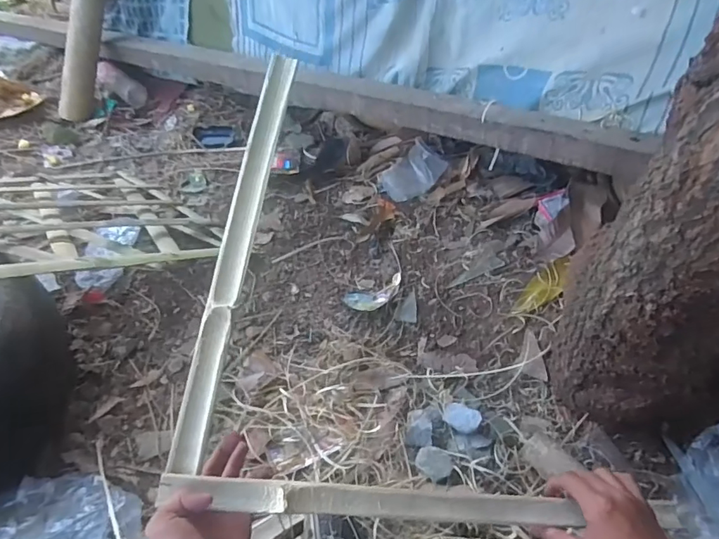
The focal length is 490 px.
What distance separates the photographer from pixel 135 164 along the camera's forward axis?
127.8 centimetres

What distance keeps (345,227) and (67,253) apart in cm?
49.2

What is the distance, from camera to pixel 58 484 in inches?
26.33

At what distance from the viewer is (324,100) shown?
1.049m

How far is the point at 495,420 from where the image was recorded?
711 millimetres

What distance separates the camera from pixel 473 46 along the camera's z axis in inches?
39.47

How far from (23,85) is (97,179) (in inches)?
21.96

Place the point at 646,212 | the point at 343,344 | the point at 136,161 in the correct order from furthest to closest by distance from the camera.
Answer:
the point at 136,161 → the point at 343,344 → the point at 646,212

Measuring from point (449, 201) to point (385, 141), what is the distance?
0.758ft

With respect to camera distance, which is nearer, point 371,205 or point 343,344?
point 343,344

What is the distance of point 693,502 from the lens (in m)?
0.593

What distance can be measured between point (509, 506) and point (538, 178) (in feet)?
2.250

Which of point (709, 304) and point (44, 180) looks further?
point (44, 180)

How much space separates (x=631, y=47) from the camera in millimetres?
805

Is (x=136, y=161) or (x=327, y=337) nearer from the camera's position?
(x=327, y=337)

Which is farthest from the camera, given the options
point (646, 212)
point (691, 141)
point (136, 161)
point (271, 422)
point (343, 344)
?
point (136, 161)

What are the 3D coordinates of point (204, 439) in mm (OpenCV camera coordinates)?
(-142, 158, 461)

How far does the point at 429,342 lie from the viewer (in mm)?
819

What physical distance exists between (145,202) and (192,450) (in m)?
0.771

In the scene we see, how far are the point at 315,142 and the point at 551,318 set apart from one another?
739 millimetres

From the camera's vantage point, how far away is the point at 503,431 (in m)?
0.697

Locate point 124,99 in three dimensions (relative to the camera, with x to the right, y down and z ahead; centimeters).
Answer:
(-67.0, -48.7, 146.6)

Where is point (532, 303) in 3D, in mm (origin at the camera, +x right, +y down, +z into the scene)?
(288, 56, 796)
